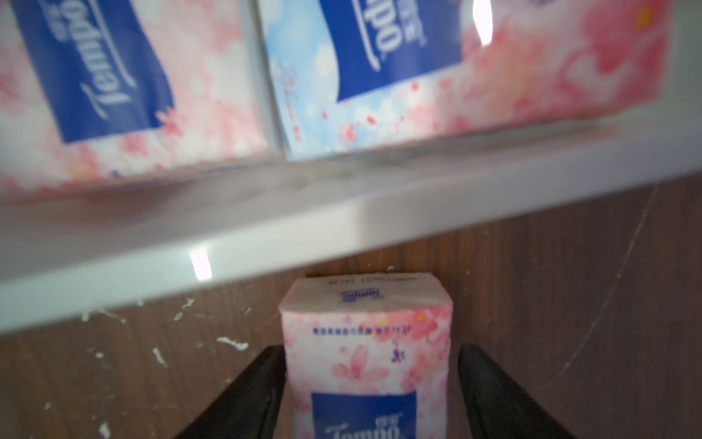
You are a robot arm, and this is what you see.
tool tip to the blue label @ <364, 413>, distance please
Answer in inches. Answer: 0.8
